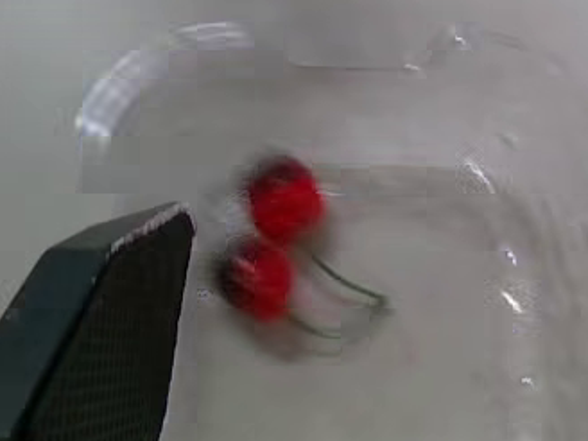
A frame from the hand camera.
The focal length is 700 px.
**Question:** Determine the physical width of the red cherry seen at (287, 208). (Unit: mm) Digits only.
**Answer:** 26

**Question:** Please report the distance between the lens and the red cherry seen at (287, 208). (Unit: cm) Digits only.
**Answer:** 25.0

